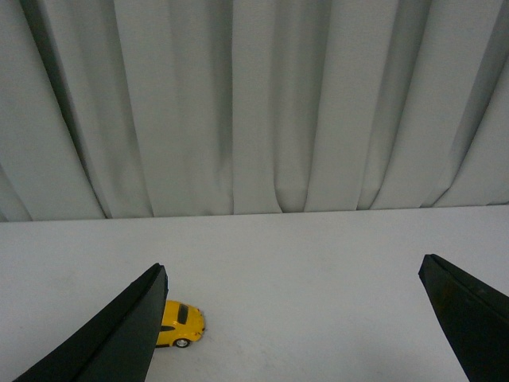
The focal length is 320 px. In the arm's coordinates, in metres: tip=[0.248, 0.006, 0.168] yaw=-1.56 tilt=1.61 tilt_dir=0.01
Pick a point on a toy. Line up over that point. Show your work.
Toy: pixel (180, 323)
Where the gripper would land: below the picture
Gap right in the picture ≈ -0.092 m
Gap up in the picture ≈ 0.162 m
Picture right, in the arm's axes = (cos(yaw), sin(yaw)) = (cos(-1.56), sin(-1.56)) = (0.011, -1.000)
Picture up, in the arm's axes = (-sin(yaw), cos(yaw)) = (1.000, 0.011)
Move = gap right × picture right + gap up × picture up = -0.092 × (0.011, -1.000) + 0.162 × (1.000, 0.011) = (0.161, 0.094) m
Target = tip + move = (0.248, 0.006) + (0.161, 0.094) = (0.409, 0.100) m
Distance to move = √(0.161² + 0.094²) = 0.186 m
Lined up already (within 0.02 m)? 0.186 ≥ 0.02, so no
